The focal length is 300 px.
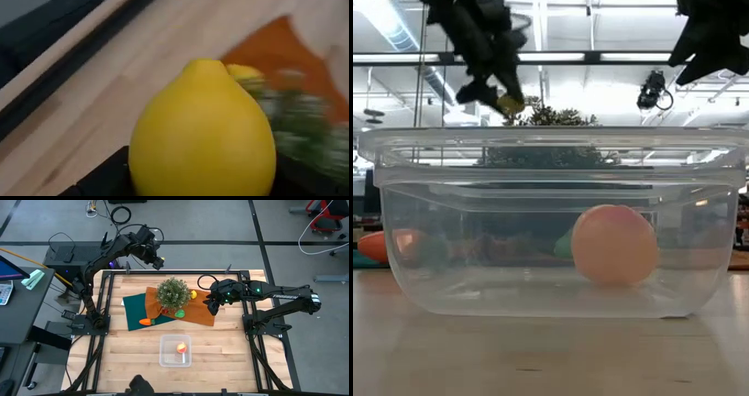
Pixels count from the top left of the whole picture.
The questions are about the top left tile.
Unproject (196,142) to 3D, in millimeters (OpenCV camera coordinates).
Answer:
(6, 12, 79)

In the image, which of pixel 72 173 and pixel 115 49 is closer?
pixel 72 173

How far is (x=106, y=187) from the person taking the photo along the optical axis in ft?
0.235

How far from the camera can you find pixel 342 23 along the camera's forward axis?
0.522 metres

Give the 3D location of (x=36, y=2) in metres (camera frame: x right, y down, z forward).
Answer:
(-0.555, -0.385, 1.207)

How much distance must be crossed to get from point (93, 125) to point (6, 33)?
0.457 meters

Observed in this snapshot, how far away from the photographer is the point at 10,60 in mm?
641

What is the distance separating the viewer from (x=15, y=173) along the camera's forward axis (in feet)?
1.020

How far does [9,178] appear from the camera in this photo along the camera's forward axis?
1.011 ft

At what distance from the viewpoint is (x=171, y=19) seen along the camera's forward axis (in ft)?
1.352

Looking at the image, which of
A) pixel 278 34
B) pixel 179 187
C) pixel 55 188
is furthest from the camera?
pixel 278 34

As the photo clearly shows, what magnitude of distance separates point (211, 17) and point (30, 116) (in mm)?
274

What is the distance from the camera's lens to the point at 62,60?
0.343 meters

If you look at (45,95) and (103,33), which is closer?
(45,95)

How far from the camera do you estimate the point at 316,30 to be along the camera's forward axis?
0.497 metres

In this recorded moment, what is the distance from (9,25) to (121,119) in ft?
1.590

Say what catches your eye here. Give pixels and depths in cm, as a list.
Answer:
- yellow lemon (202, 162): 7.8 cm

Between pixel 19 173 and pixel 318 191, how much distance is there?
31.9 cm
